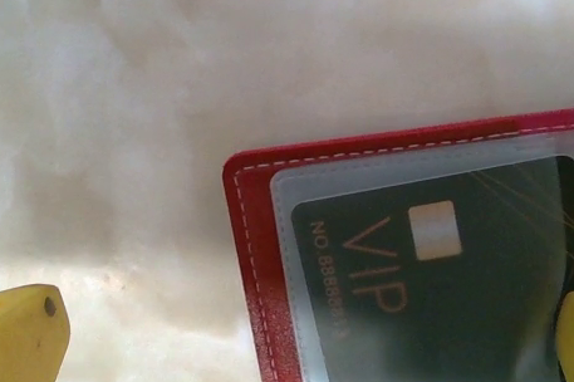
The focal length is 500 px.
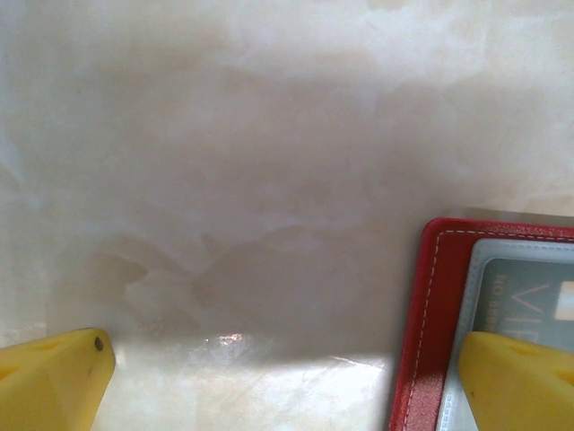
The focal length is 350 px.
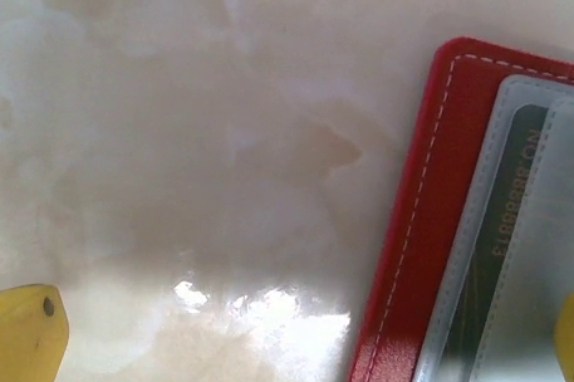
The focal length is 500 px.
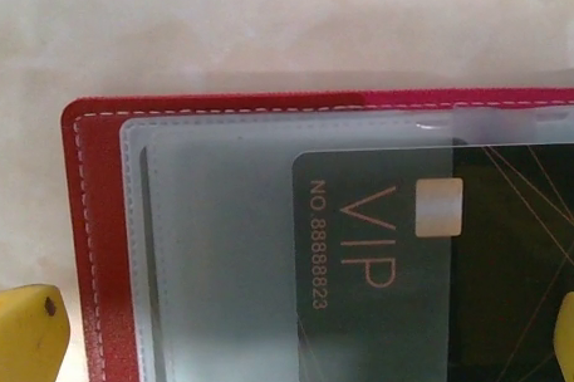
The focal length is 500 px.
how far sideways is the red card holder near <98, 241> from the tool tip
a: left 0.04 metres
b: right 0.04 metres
a: left 0.04 metres
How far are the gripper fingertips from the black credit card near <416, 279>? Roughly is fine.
0.02 metres
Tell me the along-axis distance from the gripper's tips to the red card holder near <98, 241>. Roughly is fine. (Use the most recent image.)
0.01 metres
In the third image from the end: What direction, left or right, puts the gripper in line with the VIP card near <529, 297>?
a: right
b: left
a: right
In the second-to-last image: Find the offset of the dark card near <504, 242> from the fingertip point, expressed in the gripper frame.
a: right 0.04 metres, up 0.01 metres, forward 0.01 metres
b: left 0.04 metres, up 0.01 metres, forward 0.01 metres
a: right 0.04 metres, up 0.01 metres, forward 0.01 metres
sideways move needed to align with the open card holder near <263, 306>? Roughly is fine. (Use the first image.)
Left 0.01 metres
